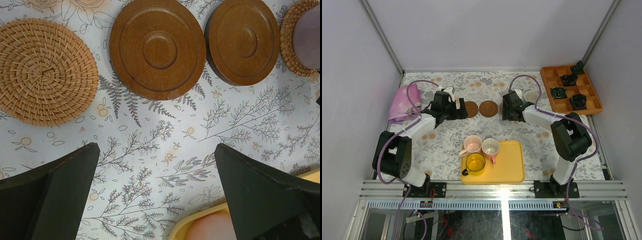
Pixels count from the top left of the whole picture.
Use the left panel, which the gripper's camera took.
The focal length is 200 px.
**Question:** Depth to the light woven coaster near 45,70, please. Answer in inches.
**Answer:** 7.1

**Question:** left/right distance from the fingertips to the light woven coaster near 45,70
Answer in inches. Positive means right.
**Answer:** -4.1

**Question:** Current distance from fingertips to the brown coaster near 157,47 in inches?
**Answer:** 4.7

